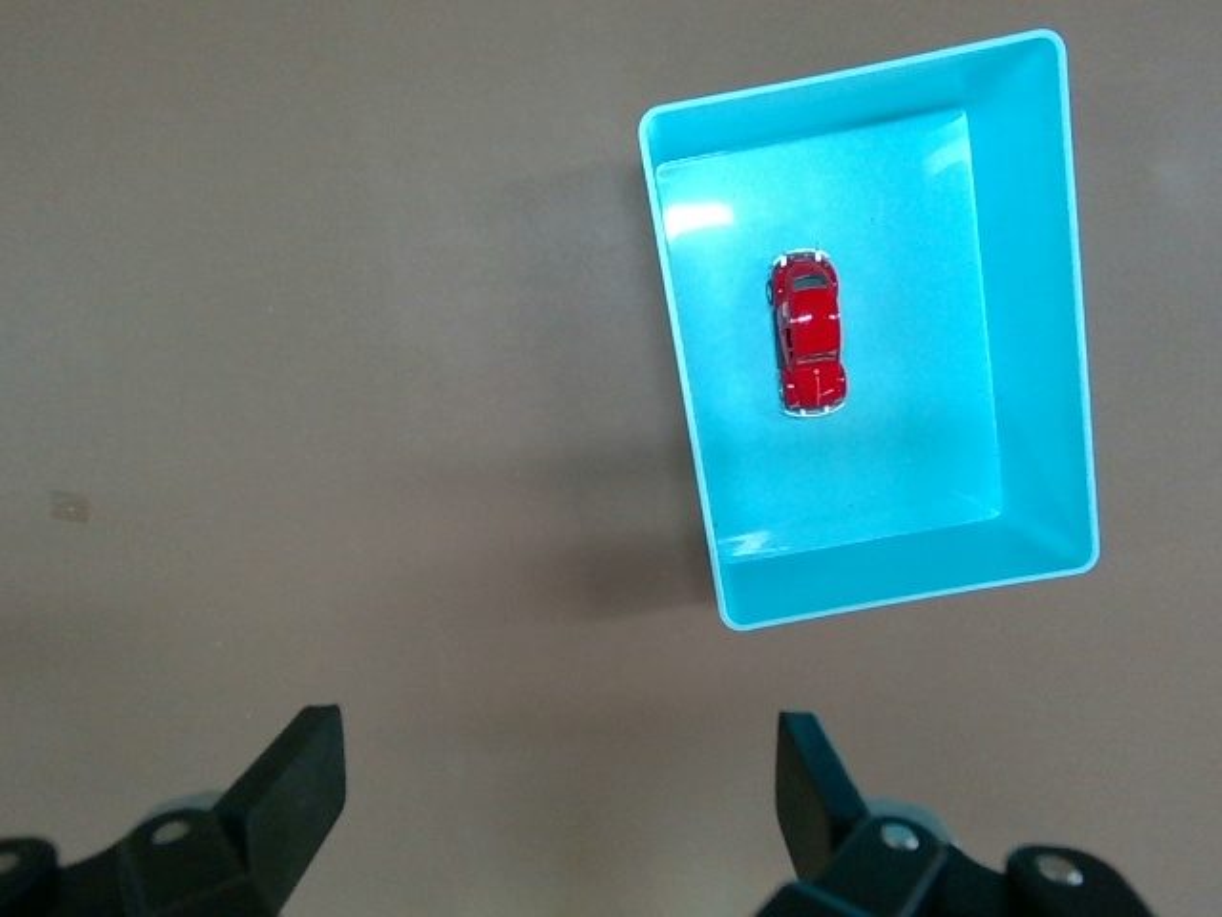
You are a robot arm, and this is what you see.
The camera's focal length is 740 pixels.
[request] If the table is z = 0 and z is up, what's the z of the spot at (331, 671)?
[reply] About 0 millimetres.
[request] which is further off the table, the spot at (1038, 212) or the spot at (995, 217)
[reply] The spot at (1038, 212).
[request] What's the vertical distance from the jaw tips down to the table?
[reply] About 394 millimetres.
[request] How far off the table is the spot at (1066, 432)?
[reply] About 76 millimetres.
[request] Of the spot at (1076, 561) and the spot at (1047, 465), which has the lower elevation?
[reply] The spot at (1047, 465).
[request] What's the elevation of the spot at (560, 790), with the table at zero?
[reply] About 0 millimetres.
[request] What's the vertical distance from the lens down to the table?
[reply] About 544 millimetres.
